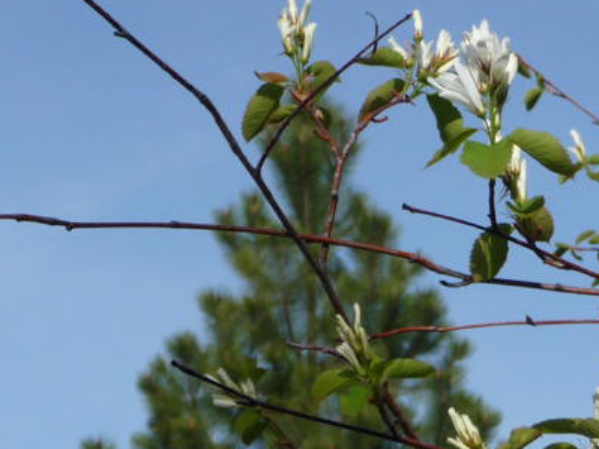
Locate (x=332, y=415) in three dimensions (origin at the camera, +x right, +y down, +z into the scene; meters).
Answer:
(0.32, 1.79, 11.13)

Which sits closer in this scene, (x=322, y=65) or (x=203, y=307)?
(x=322, y=65)

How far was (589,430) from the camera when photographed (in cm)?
165

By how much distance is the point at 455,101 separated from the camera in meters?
1.51

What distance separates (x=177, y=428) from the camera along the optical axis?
11944mm

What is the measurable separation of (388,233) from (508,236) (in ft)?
34.1

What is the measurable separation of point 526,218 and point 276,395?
1011 centimetres

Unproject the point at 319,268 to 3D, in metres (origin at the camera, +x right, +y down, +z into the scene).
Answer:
(0.03, 0.06, 1.66)

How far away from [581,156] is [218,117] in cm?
80

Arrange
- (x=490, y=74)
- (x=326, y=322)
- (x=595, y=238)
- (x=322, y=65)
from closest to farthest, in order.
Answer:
(x=490, y=74)
(x=322, y=65)
(x=595, y=238)
(x=326, y=322)

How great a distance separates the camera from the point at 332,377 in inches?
62.3

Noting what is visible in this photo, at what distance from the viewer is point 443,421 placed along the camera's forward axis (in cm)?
1113

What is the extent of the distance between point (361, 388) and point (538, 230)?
0.32m

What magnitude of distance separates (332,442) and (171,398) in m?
2.09

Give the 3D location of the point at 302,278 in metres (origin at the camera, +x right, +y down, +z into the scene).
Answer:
(0.04, 0.55, 12.18)

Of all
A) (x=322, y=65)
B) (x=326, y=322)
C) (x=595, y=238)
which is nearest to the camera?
(x=322, y=65)

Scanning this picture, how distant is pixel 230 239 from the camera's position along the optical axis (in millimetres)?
12344

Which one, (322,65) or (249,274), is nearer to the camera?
(322,65)

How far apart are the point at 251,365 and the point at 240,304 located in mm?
10199

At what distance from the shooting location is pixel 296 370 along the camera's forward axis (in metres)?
11.1

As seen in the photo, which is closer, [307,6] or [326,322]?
[307,6]

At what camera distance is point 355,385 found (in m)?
1.61

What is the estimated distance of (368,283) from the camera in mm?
11903
